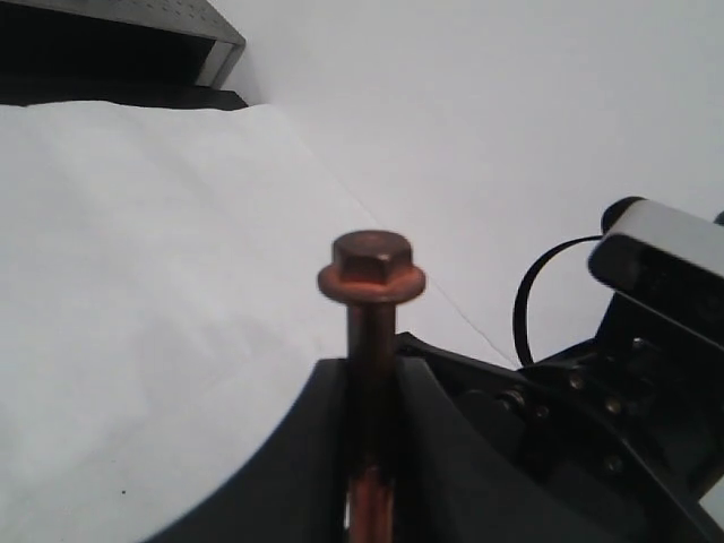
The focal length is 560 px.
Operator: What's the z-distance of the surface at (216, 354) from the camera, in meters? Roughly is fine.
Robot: 0.42 meters.
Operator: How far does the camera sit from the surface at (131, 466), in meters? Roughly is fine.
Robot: 0.32 meters.
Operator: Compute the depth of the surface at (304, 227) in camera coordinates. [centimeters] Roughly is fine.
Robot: 64 centimeters.
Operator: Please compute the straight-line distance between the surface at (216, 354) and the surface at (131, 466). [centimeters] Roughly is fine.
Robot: 11 centimeters.
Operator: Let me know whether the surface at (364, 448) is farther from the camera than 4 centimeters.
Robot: Yes.
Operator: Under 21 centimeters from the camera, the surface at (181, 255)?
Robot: No.
